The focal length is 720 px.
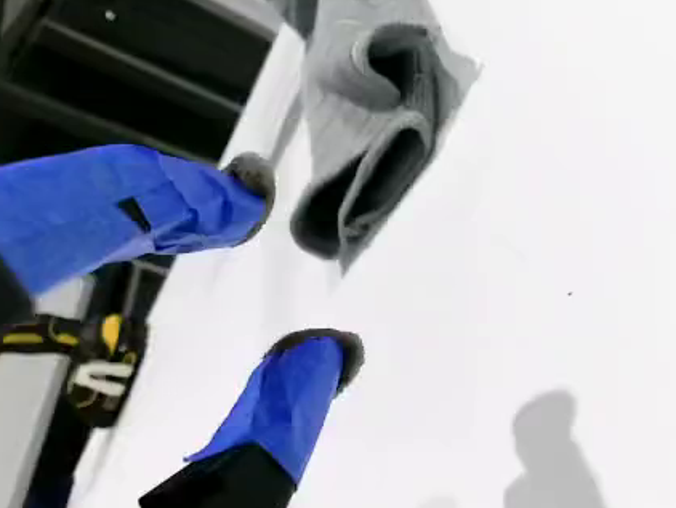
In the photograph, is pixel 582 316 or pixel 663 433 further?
pixel 582 316

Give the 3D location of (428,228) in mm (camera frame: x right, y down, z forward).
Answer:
(30, -9, 239)

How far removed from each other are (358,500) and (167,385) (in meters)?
0.38

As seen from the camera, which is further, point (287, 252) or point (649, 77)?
point (287, 252)

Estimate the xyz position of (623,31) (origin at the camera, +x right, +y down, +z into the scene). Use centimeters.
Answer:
(7.1, -5.5, 17.7)

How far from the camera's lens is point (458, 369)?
7.66 inches

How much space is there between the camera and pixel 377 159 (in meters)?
0.27

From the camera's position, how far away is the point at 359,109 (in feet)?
0.94

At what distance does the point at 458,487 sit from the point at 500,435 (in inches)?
0.76

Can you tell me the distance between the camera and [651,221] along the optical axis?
0.15 metres

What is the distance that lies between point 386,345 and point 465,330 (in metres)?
0.05

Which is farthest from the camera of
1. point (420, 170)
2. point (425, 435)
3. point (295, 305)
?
point (295, 305)

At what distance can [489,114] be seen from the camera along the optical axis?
0.23 meters

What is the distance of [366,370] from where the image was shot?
9.73 inches

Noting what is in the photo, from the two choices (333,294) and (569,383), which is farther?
(333,294)

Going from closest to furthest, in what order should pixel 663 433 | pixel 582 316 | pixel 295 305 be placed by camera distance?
pixel 663 433 → pixel 582 316 → pixel 295 305

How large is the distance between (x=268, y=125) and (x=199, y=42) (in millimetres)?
589

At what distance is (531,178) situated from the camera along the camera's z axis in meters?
0.19

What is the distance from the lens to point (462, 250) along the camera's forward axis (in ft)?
0.70

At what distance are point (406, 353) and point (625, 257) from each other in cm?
8.9

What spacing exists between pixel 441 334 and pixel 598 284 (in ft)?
0.20

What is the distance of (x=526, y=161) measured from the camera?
19.8 cm

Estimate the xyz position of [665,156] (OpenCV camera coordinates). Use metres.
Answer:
(0.069, -0.021, 0.149)
